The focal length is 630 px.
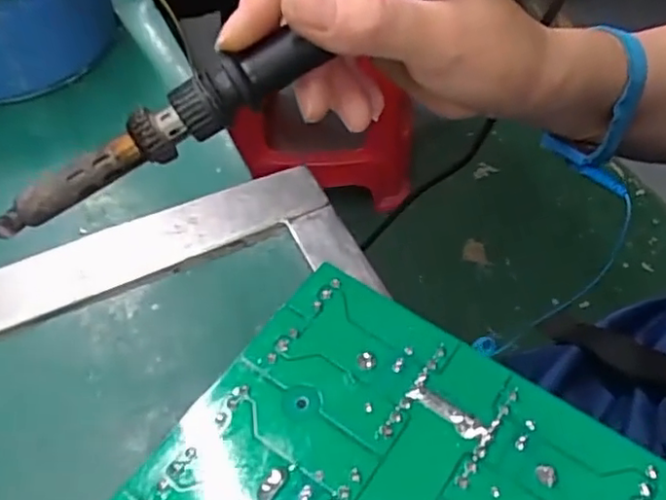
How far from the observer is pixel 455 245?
1.24 m

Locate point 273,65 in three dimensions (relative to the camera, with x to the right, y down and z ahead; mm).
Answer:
(-19, -60, 204)

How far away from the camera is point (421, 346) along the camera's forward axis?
200 mm

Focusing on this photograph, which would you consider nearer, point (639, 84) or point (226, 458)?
point (226, 458)

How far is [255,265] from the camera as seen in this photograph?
0.959 feet

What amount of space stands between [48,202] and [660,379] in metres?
0.29

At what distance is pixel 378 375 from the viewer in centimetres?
19.5

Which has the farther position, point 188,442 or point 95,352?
point 95,352

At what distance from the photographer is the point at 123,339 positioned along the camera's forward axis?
0.894 ft

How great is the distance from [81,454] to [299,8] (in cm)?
18.0

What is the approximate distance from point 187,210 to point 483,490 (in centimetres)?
18.9

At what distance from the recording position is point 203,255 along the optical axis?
293mm

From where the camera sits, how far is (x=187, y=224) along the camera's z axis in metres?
0.30

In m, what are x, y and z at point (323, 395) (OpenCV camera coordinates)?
(-0.002, 0.044, 0.193)

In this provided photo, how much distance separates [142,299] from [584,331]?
0.28 meters

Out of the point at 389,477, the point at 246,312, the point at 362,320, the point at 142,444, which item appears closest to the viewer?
the point at 389,477

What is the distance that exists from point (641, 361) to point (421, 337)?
0.663 feet

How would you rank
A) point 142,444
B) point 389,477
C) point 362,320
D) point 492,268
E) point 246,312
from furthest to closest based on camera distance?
point 492,268
point 246,312
point 142,444
point 362,320
point 389,477

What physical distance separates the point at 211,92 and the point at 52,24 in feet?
0.60

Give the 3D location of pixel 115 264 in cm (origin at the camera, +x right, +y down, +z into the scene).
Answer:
(-9.5, 0.6, 28.7)

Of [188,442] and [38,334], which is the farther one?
[38,334]

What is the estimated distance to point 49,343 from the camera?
10.62 inches

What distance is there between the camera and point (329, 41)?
19.5 centimetres
